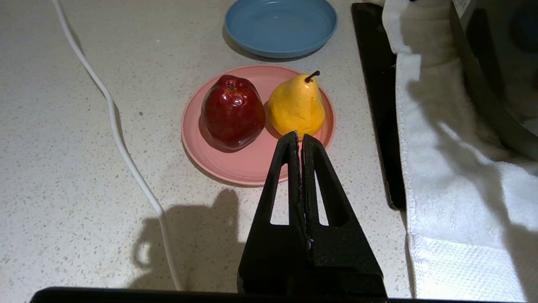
larger camera distance the blue plate located at (280, 28) or the red apple: blue plate
the red apple - width (millimetres): 61
estimated depth of the yellow pear (millimetres): 279
